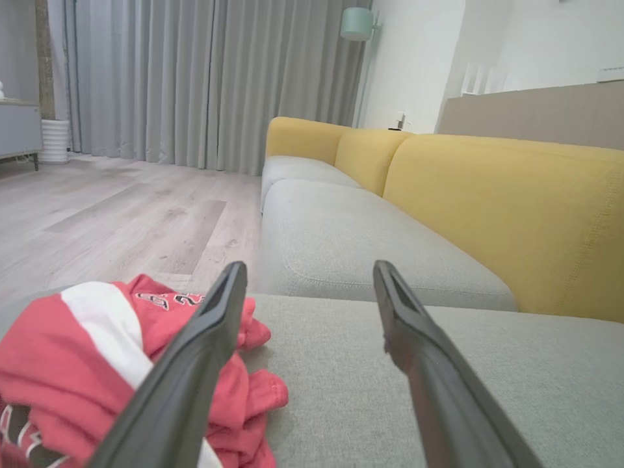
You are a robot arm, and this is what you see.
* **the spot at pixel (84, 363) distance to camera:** 7.2in
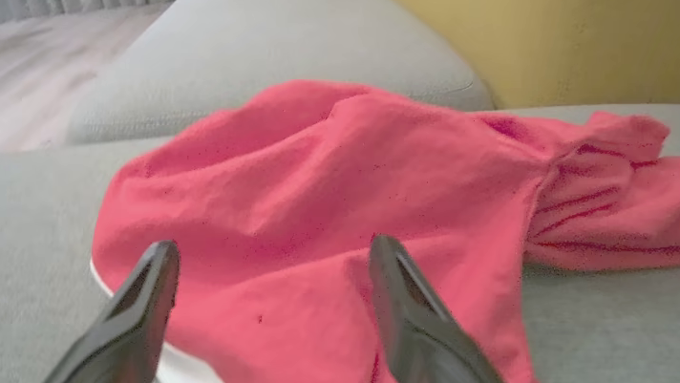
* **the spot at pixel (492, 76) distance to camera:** 26.2in
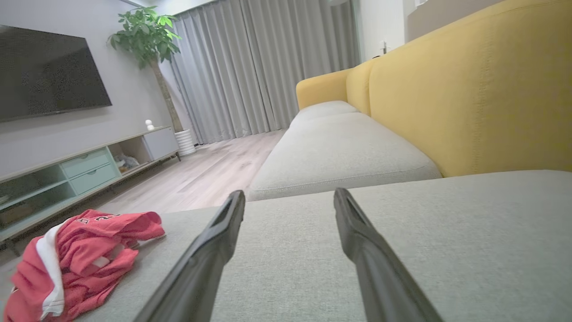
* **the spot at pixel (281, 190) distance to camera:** 25.1in
